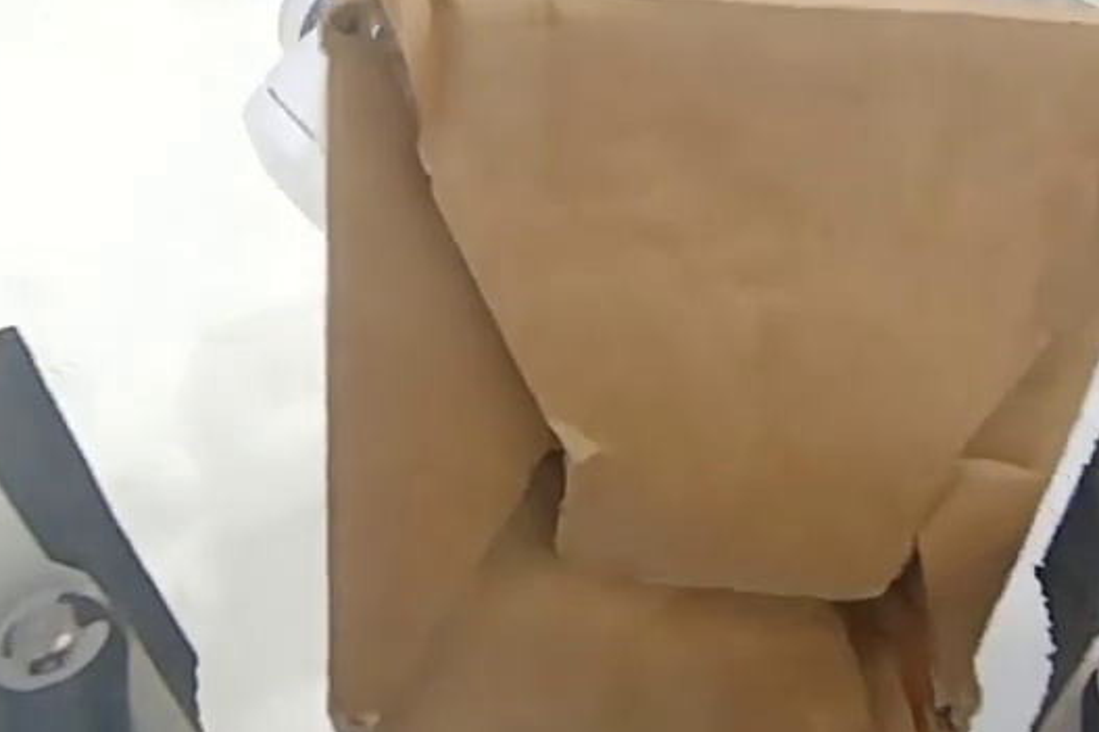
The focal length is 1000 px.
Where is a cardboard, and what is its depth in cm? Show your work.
Pixel: (718, 322)
Endpoints: (328, 366), (1095, 361)
Apparent size = √((1095 - 328)² + (366 - 361)²) = 767 px
Physical size ≈ 7.5 cm
Depth = focal length × physical size / apparent size = 1000 × 7.5 / 767 = 9.8 cm
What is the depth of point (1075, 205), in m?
0.09
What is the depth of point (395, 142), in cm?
8.6
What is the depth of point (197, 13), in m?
0.61
